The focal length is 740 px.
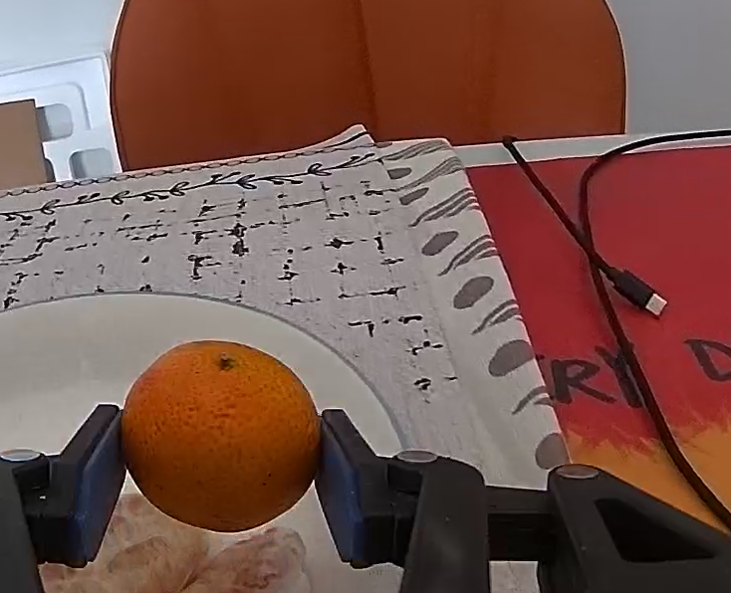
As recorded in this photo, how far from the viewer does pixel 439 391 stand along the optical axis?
257 mm

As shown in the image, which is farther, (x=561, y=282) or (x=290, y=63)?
(x=290, y=63)

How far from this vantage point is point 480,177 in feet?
1.327

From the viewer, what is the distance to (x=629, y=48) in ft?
3.740

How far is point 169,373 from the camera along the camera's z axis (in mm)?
117

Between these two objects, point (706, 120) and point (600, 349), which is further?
point (706, 120)

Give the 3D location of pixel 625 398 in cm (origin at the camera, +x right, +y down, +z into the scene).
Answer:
(9.6, 3.7, 25.8)

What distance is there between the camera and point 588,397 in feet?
0.852

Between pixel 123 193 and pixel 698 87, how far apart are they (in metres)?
0.860

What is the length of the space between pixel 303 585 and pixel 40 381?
0.397 ft

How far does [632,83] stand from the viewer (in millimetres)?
1155

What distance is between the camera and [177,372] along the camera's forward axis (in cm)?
11.6

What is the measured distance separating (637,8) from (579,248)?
3.026 feet

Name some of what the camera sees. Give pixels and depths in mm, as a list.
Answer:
- orange [221, 445]: 111 mm
- chair [368, 7]: 663 mm
- white plate [25, 375]: 234 mm

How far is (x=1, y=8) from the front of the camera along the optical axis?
1.397 meters

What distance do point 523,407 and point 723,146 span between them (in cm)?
29.1

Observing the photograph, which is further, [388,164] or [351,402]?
[388,164]

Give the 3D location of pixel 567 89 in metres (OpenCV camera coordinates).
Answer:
(0.186, -0.180, 0.633)
